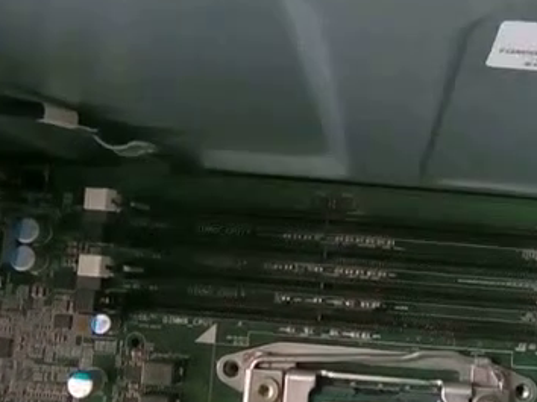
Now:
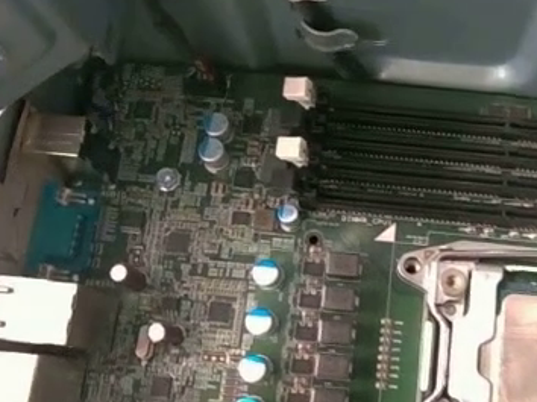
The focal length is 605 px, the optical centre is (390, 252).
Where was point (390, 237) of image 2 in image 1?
[211, 338]
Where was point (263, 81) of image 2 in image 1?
[81, 174]
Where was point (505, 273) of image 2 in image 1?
[319, 379]
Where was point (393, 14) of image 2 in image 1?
[183, 128]
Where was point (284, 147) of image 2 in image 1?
[84, 266]
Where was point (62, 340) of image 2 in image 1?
out of view
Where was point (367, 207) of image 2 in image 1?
[188, 308]
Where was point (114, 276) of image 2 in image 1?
out of view
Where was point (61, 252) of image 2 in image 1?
out of view
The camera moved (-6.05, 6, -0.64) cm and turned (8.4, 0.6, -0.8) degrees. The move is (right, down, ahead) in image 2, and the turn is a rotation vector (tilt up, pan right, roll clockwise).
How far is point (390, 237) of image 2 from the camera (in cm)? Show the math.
Match in image 1: (211, 338)
Lens distortion: small
Without the rotation = (211, 338) rotated by (-8.4, -0.6, 0.8) degrees = (196, 429)
Parallax in x = 196 - 390 = -194 px
Pixels from centre = 196 - 390 = -194 px
Depth = (focal length × move right - pixels from centre × move ahead) / parallax = (605 × (-6.05) - (-194) × (-0.64)) / (-194) = (-3660.25 - 124.16) / (-194) = -3784.41 / (-194) = 19.5 cm
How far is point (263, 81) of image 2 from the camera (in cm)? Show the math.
Match in image 1: (81, 174)
Lens distortion: small
Without the rotation = (81, 174) rotated by (-8.4, -0.6, 0.8) degrees = (76, 259)
Parallax in x = 76 - 263 = -187 px
Pixels from centre = 76 - 390 = -314 px
Depth = (focal length × move right - pixels from centre × move ahead) / parallax = (605 × (-6.05) - (-314) × (-0.64)) / (-187) = (-3660.25 - 200.96) / (-187) = -3861.21 / (-187) = 20.6 cm
